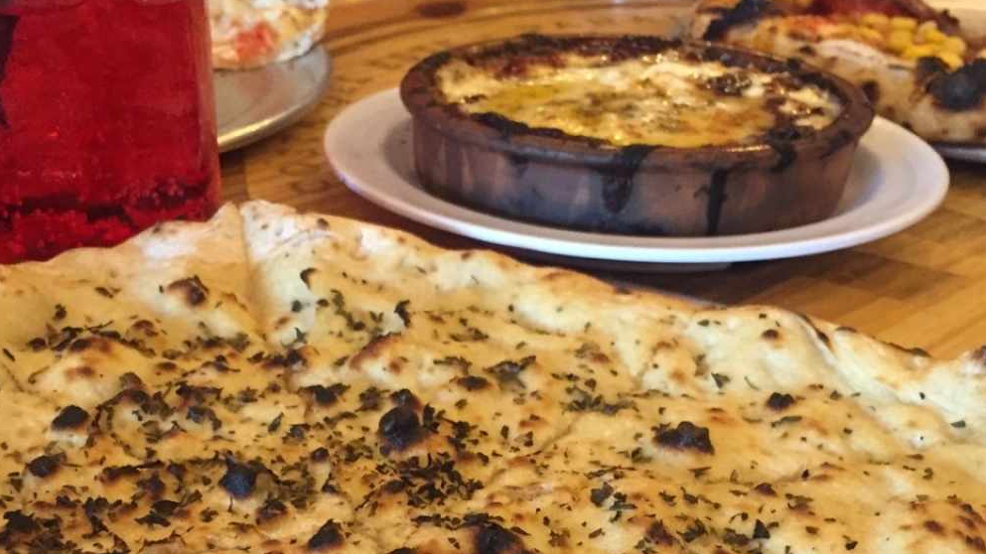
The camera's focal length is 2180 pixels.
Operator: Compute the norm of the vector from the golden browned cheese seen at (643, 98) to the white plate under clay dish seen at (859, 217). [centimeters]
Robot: Approx. 9.4 cm.
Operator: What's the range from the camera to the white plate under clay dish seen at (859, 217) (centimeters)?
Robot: Approx. 63.3 cm.
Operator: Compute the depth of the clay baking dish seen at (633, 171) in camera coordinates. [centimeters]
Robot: Approx. 61.1 cm.
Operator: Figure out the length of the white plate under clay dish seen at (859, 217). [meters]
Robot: Approx. 0.174 m.
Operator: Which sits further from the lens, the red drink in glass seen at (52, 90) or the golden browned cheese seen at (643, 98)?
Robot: The golden browned cheese.
